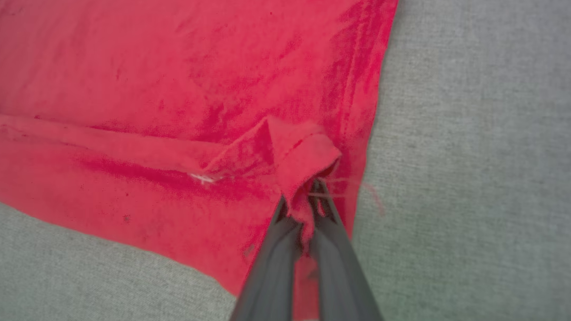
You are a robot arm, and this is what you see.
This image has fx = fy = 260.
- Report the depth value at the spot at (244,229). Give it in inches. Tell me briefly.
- Depth: 5.0 in.
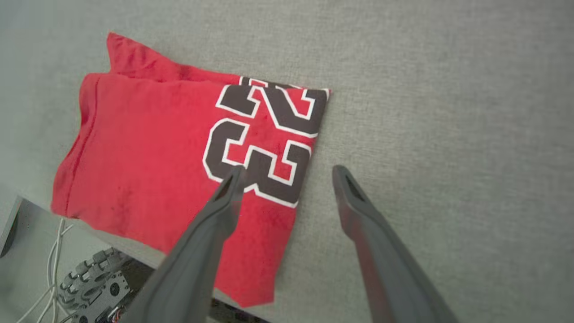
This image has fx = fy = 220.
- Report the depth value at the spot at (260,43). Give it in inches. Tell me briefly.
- Depth: 7.6 in.
